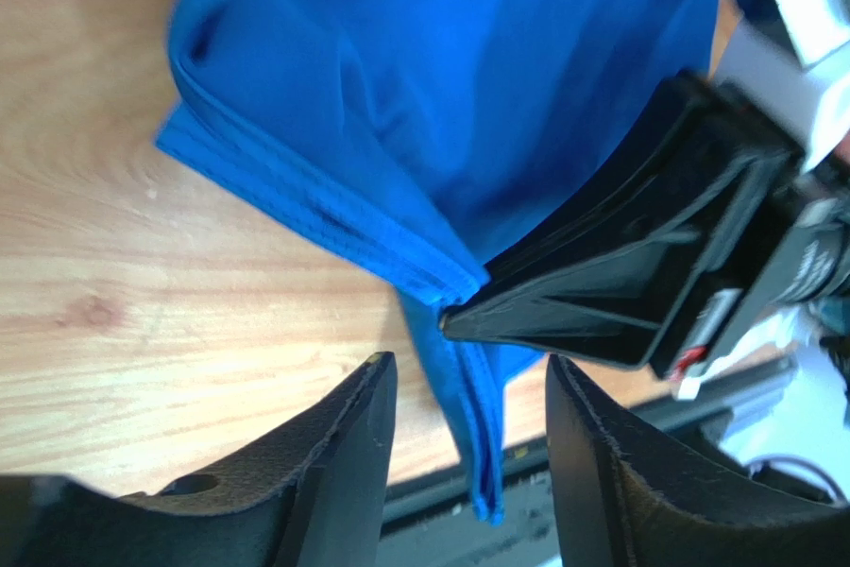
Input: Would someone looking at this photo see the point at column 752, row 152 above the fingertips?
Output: yes
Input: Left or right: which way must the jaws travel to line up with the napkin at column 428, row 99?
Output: left
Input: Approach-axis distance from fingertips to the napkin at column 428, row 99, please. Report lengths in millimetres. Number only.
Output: 109
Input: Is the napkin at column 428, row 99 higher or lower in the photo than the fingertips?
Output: higher
